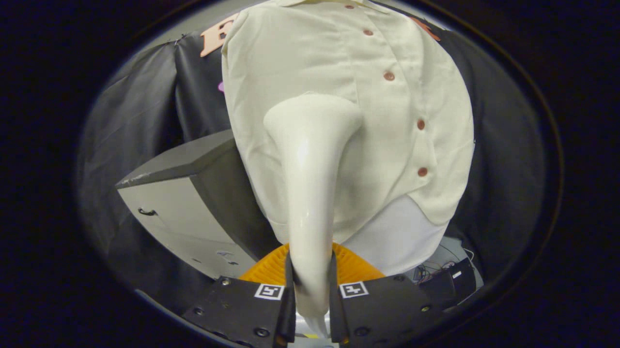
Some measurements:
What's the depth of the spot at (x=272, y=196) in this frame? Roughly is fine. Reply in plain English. The distance from the camera to the spot at (x=272, y=196) is 0.22 m.
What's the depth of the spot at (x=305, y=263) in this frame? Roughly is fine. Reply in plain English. The distance from the camera to the spot at (x=305, y=263) is 0.10 m.
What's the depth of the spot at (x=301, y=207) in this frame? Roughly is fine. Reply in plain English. The distance from the camera to the spot at (x=301, y=207) is 0.10 m.
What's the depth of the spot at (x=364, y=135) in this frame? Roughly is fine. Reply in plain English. The distance from the camera to the spot at (x=364, y=135) is 0.18 m.
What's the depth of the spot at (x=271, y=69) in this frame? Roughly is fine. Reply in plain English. The distance from the camera to the spot at (x=271, y=69) is 0.14 m.
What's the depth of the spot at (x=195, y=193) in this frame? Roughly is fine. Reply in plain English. The distance from the camera to the spot at (x=195, y=193) is 0.16 m.
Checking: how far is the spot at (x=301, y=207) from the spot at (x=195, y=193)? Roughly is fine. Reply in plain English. The 3D distance between the spot at (x=301, y=207) and the spot at (x=195, y=193) comes to 0.15 m.
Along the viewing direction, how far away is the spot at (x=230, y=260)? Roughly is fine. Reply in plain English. From where the picture was taken, the spot at (x=230, y=260) is about 0.28 m away.
